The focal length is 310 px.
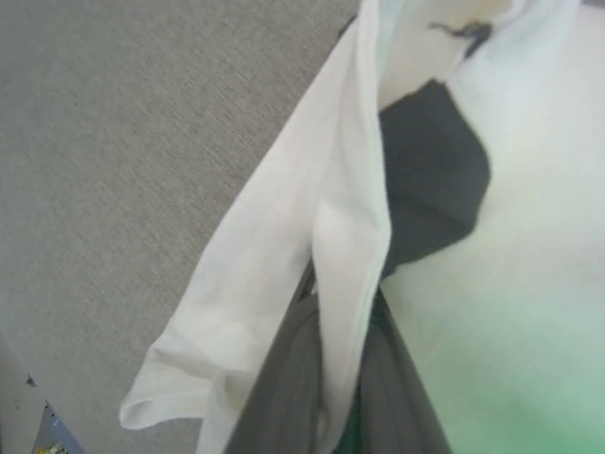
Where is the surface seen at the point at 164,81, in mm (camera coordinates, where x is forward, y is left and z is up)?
(129, 56, 59)

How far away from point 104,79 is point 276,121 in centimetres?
8.4

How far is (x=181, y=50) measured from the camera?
12.7cm

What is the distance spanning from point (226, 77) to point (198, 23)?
0.091ft

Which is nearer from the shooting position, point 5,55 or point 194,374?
point 194,374

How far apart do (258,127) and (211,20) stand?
0.159 feet

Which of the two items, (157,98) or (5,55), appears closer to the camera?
(157,98)

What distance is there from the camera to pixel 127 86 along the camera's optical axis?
0.14m

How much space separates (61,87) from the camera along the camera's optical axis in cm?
14.8

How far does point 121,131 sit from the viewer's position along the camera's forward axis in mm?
136

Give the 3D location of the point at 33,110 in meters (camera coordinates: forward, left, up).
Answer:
(0.154, 0.130, 0.057)

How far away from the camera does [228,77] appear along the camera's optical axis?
0.12m

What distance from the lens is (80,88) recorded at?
14.4 centimetres

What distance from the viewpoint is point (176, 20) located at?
12.8 cm

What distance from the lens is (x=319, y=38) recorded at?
0.11m

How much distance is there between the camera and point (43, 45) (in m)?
0.15

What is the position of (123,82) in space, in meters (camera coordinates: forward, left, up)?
(0.136, 0.076, 0.062)

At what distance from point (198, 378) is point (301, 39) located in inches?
5.23

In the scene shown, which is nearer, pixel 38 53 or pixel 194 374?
pixel 194 374

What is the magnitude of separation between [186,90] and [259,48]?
0.110 feet

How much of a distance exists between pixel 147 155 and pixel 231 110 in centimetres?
4.2
